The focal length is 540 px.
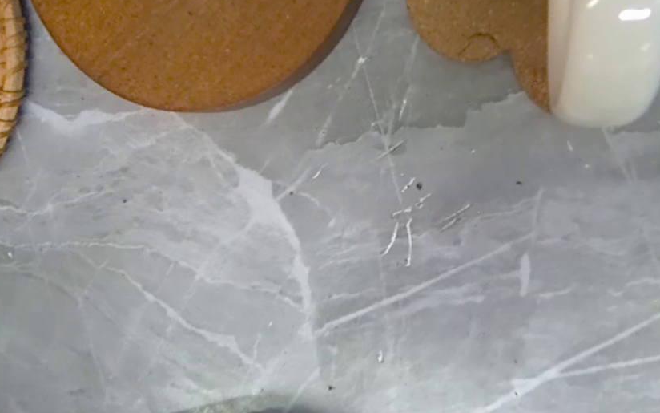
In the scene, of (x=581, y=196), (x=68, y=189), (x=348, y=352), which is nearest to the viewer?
(x=581, y=196)

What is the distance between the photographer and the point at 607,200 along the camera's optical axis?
13.9 cm

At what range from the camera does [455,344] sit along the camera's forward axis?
15.8 cm

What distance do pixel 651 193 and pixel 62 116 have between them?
182mm

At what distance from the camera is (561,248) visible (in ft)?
0.47

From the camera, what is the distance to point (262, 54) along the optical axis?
0.504 feet

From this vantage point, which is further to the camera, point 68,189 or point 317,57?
point 68,189

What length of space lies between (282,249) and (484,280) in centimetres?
6.2

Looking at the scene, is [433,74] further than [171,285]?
No

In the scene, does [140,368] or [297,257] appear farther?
[140,368]

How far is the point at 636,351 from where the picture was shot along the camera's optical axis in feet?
0.47

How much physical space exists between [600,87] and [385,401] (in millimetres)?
117

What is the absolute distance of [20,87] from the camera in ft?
0.61

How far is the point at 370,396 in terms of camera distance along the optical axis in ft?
0.55

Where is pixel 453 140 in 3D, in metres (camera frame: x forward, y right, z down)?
(0.150, 0.036, -0.018)

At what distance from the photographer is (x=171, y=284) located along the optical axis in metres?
0.18

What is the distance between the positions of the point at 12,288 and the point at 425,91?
0.15 meters

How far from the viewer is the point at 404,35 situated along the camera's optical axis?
5.94 inches

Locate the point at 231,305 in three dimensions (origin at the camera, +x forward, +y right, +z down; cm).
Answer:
(17.9, -2.9, 2.8)

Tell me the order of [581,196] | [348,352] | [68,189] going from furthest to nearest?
[68,189] → [348,352] → [581,196]

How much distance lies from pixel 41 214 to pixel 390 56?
0.12 m

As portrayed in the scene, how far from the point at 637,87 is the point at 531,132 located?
0.07m

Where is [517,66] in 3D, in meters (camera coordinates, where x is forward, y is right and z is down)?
(0.137, 0.051, -0.035)
